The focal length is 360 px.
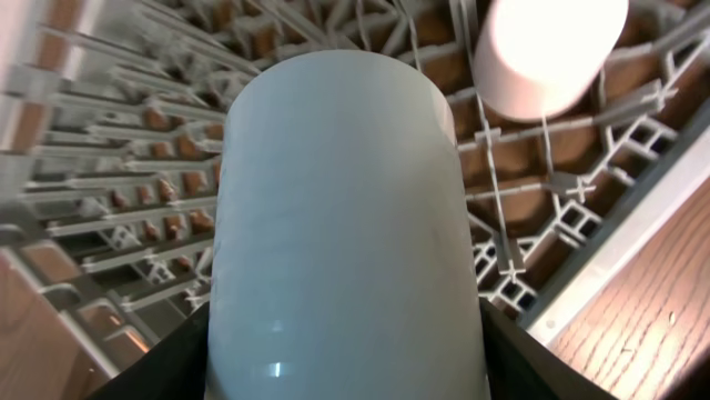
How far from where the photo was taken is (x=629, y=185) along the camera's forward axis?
232mm

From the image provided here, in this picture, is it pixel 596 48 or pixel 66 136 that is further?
pixel 66 136

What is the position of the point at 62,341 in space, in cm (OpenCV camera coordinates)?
(-38.5, 19.1, 47.5)

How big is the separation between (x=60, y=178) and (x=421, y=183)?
0.469m

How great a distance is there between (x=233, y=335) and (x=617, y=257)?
0.811 ft

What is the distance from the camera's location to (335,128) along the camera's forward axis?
7.7 cm

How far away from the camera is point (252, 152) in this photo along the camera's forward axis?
81mm

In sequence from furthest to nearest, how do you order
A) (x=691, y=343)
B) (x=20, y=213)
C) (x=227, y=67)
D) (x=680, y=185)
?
(x=20, y=213)
(x=227, y=67)
(x=691, y=343)
(x=680, y=185)

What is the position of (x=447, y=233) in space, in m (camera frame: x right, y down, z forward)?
(0.021, 0.008, 0.079)

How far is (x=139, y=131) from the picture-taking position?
0.373 m

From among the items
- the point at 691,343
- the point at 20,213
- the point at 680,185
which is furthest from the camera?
the point at 20,213

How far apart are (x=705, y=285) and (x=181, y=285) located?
1.365 feet

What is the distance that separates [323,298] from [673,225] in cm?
28.1

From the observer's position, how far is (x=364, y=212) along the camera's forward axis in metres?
0.071

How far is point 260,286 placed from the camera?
0.069 meters

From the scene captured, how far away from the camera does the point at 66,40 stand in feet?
1.084

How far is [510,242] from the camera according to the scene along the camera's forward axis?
26.0cm

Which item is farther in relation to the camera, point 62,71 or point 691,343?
point 62,71

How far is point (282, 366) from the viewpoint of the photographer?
0.063 metres

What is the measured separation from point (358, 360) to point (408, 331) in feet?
0.035

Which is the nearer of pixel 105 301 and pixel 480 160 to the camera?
pixel 480 160

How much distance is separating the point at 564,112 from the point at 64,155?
0.476 meters

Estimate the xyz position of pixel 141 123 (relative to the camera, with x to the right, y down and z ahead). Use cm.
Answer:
(-22.1, -7.8, 37.7)
